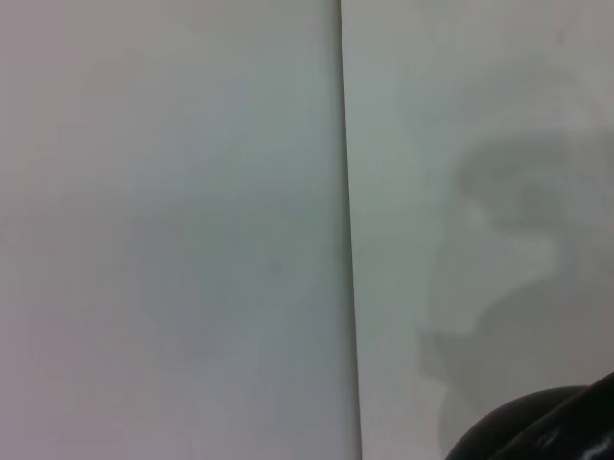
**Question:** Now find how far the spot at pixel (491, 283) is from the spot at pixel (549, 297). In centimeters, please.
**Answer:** 3.3

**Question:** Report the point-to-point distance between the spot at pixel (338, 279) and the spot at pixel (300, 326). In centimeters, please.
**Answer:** 4.8

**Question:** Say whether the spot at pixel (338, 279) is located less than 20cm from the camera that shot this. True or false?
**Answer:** false

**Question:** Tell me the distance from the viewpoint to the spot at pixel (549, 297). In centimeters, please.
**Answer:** 32.4

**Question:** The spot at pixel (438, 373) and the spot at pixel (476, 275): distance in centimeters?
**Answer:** 6.8

